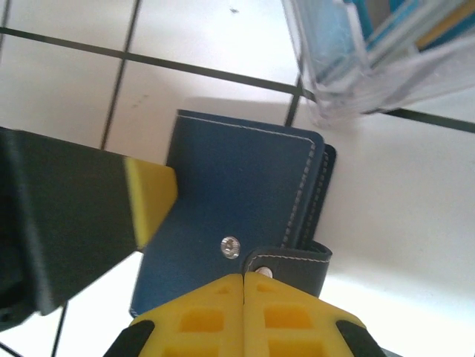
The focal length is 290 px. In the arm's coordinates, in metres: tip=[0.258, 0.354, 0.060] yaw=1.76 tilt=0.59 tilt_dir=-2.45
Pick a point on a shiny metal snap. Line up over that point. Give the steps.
Shiny metal snap: at (230, 245)
Where the gripper would land: (274, 258)
Gap right in the picture ≈ -0.014 m
Gap up in the picture ≈ 0.009 m
Picture right, in the arm's axes = (cos(yaw), sin(yaw)) = (cos(1.76), sin(1.76)) = (-0.188, 0.982)
Picture up, in the arm's axes = (-sin(yaw), cos(yaw)) = (-0.982, -0.188)
Move = gap right × picture right + gap up × picture up = -0.014 × (-0.188, 0.982) + 0.009 × (-0.982, -0.188) = (-0.006, -0.015) m
New position = tip + move = (0.258, 0.354) + (-0.006, -0.015) = (0.252, 0.339) m
Distance to move = √((-0.006)² + (-0.015)²) = 0.016 m
Lined up before the move (within 0.02 m)? 0.016 < 0.02, so yes
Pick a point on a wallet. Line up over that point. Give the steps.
Wallet: at (253, 178)
Where the gripper would land: (274, 258)
Gap right in the picture ≈ -0.003 m
Gap up in the picture ≈ 0.036 m
Picture right, in the arm's axes = (cos(yaw), sin(yaw)) = (cos(1.76), sin(1.76)) = (-0.188, 0.982)
Picture up, in the arm's axes = (-sin(yaw), cos(yaw)) = (-0.982, -0.188)
Move = gap right × picture right + gap up × picture up = -0.003 × (-0.188, 0.982) + 0.036 × (-0.982, -0.188) = (-0.035, -0.010) m
New position = tip + move = (0.258, 0.354) + (-0.035, -0.010) = (0.223, 0.344) m
Distance to move = √((-0.035)² + (-0.010)²) = 0.036 m
Lined up before the move (within 0.02 m)? 0.036 ≥ 0.02, so no
